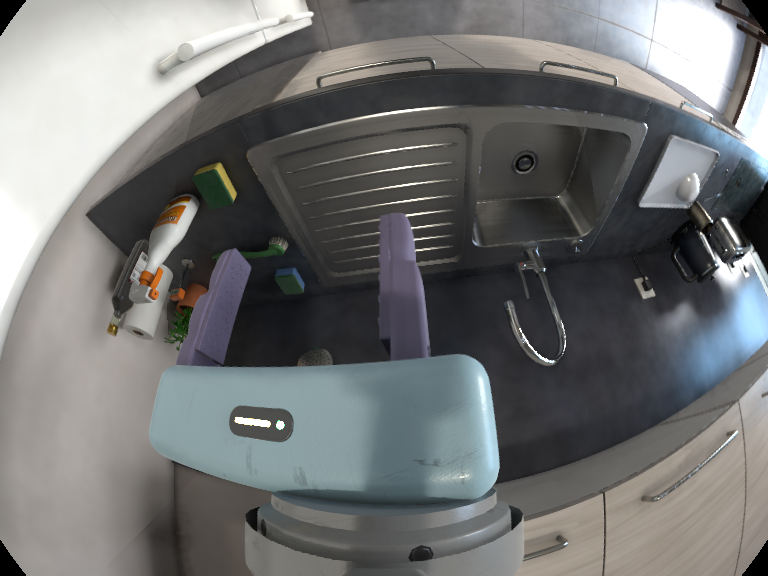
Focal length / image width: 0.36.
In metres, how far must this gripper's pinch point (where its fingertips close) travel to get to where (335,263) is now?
0.67

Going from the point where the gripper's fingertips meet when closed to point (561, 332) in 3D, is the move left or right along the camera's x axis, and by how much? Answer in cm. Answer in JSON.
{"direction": "right", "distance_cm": 45.6}

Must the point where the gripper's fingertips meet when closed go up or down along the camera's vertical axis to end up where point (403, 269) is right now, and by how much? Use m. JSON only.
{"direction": "down", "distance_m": 0.019}

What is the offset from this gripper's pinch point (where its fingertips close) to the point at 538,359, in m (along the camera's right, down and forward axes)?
(0.334, 0.179, 0.403)

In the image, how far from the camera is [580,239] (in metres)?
0.70

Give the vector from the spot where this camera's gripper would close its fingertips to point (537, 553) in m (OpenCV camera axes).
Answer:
(0.197, 0.365, 0.080)

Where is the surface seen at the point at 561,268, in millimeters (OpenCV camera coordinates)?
(611, -67, 816)

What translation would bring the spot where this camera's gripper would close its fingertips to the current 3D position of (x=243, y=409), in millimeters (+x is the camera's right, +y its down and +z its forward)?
(-34, 55, -59)

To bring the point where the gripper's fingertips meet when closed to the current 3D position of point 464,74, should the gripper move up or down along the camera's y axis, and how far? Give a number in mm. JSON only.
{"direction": "up", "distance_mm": 325}

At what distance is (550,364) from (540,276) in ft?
0.91

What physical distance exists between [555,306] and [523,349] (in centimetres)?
21.3

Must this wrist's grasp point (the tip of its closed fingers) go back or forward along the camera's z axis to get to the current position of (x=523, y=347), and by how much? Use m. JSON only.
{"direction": "forward", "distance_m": 0.412}

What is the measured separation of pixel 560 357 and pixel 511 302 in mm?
188

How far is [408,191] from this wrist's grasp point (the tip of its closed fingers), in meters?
0.49

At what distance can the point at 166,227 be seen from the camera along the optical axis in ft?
1.44

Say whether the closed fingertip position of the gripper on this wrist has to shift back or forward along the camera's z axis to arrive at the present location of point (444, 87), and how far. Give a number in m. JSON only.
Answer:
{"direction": "forward", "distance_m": 0.252}

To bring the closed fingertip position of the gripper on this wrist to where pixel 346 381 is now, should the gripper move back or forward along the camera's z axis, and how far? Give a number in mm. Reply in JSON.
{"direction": "back", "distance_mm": 59}

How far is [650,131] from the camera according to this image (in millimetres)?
359

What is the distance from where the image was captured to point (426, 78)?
1.166 feet

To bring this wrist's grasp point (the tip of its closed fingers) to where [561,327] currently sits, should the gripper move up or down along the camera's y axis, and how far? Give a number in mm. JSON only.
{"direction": "down", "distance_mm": 127}
